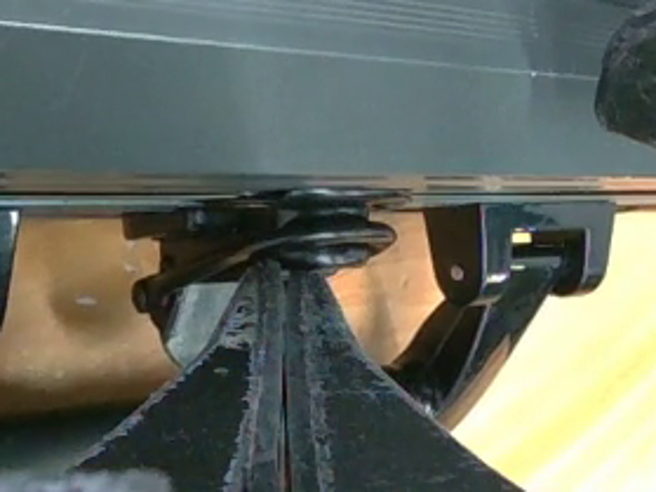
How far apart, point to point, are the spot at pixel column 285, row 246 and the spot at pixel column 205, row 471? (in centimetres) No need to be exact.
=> I'd say 7 cm.
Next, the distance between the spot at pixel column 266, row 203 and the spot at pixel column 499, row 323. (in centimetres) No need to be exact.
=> Roughly 7 cm.
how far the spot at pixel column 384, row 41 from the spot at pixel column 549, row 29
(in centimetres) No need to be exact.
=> Just about 3 cm.
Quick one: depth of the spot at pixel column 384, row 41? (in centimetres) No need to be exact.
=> Close to 11 cm.
